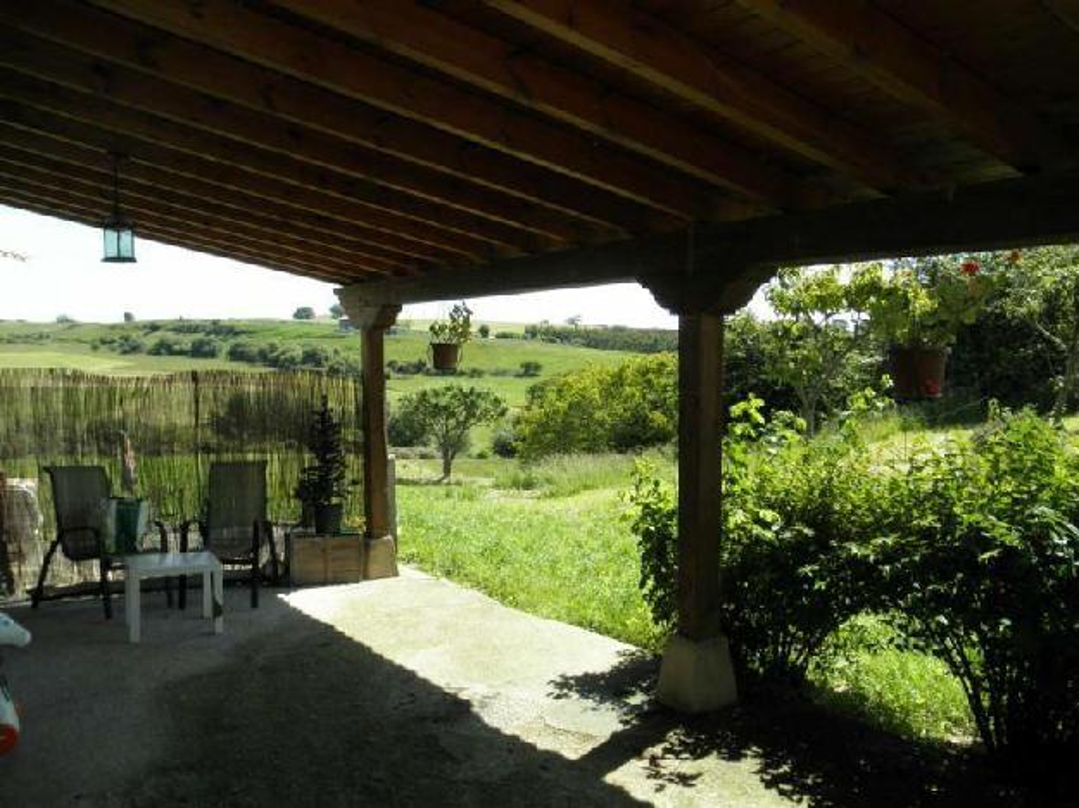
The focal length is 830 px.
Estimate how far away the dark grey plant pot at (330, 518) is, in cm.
700.0
